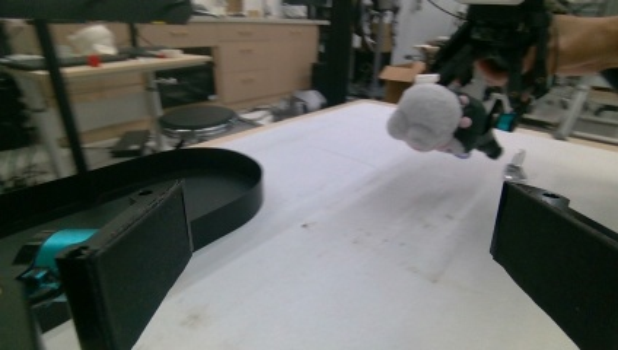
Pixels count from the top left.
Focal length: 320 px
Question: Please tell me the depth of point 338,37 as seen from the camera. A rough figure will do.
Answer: Looks like 146 cm.

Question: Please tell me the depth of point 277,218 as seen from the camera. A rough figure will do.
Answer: Looks like 31 cm.

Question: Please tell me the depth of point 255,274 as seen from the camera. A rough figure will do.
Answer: Looks like 24 cm.

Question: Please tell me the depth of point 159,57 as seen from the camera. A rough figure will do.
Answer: Looks like 155 cm.

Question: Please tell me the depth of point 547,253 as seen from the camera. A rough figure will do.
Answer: Looks like 8 cm.

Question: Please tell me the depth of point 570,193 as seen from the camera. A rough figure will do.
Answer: Looks like 37 cm.

